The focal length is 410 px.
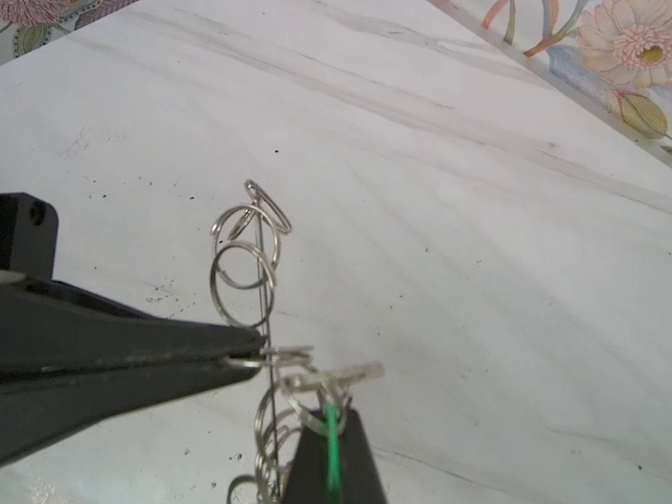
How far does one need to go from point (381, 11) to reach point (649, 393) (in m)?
0.501

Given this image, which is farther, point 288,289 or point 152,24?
point 152,24

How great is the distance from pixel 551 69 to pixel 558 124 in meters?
0.109

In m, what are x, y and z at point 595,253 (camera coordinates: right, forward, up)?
(0.256, 0.415, 0.001)

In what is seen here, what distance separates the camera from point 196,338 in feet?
0.311

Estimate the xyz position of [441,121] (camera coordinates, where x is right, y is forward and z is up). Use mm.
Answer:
(122, 471, 145)

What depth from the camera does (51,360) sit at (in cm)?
8.3

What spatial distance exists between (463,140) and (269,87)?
9.21 inches

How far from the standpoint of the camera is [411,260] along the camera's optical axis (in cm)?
40.0

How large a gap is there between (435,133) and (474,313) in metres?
0.195

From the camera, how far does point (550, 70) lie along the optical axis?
0.539 meters

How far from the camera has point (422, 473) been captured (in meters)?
0.333

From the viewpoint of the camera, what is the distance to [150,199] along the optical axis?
0.408 m

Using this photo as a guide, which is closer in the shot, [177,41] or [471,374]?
[471,374]

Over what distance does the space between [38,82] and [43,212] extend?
1.451 feet

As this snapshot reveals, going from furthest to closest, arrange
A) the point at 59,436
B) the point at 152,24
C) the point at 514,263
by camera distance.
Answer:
the point at 152,24 > the point at 514,263 > the point at 59,436

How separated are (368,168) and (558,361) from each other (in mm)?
242

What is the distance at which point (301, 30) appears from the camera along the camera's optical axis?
51.8 cm

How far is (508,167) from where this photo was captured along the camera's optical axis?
450mm

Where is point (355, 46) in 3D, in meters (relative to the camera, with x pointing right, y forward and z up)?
(0.024, 0.511, 0.251)

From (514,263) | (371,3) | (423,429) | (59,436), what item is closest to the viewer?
(59,436)

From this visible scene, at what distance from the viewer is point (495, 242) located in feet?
1.355
